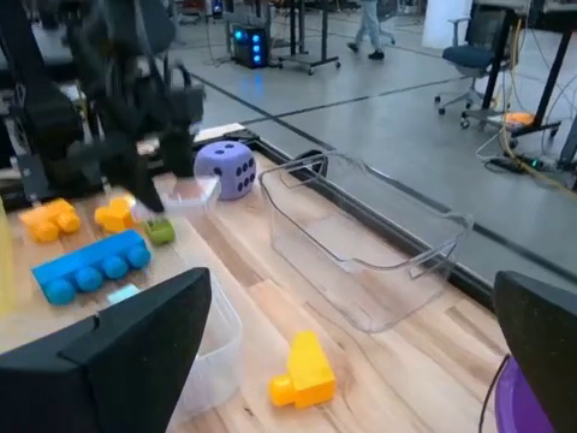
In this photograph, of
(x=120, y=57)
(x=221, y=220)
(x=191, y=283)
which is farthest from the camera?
(x=221, y=220)

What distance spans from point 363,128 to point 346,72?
1885 mm

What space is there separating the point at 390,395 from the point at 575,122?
3.061 m

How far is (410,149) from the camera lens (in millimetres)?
3024

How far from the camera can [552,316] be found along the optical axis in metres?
0.080

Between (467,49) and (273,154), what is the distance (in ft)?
10.862

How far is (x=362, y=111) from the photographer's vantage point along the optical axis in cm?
377.7

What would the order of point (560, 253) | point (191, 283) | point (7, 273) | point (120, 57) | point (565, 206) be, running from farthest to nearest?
1. point (565, 206)
2. point (560, 253)
3. point (7, 273)
4. point (120, 57)
5. point (191, 283)

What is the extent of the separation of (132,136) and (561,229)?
7.893 feet

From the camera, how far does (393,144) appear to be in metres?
3.094

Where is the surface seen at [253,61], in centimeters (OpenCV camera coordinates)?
(-44.3, -197.2, 504.0)

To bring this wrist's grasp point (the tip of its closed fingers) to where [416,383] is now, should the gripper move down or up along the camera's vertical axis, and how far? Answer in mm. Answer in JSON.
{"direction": "down", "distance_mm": 149}

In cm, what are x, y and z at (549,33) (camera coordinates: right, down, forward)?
(194.3, -136.4, 275.3)

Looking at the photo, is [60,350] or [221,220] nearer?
[60,350]

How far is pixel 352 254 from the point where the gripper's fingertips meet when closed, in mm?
461

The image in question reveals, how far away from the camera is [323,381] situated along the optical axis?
0.356 m

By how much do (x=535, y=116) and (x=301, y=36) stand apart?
3.252m

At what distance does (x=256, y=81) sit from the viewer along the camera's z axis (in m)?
4.597

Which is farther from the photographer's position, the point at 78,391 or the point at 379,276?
the point at 379,276

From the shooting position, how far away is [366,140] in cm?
319.1

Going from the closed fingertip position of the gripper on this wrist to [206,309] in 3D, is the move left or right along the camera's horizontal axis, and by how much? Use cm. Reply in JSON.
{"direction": "left", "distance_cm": 4.1}

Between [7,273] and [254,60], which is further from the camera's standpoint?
[254,60]

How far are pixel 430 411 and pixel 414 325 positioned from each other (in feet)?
0.352

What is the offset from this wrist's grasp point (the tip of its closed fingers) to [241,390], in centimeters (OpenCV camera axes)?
(-6.4, 15.1, 27.8)

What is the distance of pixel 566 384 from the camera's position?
76 millimetres

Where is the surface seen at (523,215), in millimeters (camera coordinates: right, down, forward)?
(1401, -4, 2226)

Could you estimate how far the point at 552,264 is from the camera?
185.0 cm
